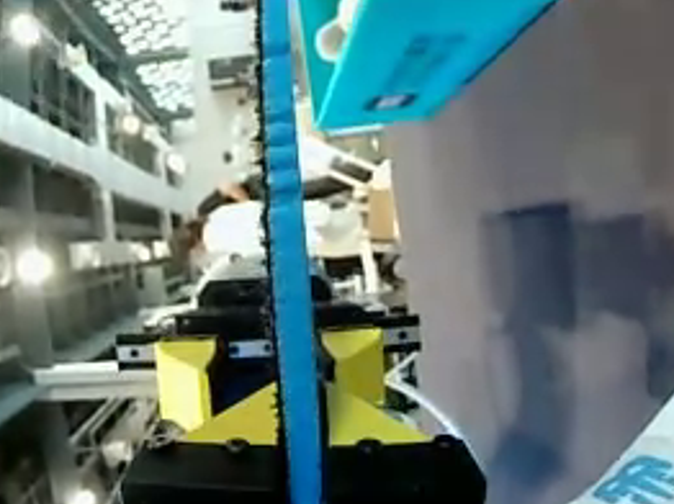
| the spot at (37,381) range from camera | 6.91 metres |
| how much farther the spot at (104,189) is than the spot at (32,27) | 1.35 metres |
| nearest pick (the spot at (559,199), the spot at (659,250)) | the spot at (659,250) |
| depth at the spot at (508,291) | 0.51 metres |
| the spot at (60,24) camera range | 7.40 metres |
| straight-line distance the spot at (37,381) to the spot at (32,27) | 5.38 metres |
